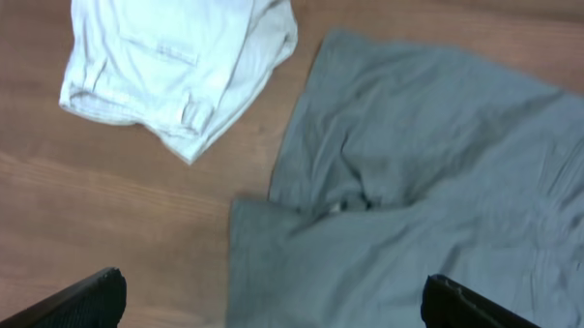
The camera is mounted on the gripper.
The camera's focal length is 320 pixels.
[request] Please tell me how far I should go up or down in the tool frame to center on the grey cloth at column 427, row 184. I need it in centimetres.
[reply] Go 13.6 centimetres down.
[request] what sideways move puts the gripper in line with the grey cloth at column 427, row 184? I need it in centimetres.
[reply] For the grey cloth at column 427, row 184: 21.7 centimetres right.
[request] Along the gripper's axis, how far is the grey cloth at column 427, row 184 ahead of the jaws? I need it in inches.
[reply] Roughly 12.8 inches ahead of the tips.
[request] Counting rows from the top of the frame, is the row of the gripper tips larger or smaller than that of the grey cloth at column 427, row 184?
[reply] The row number is larger for the gripper tips.
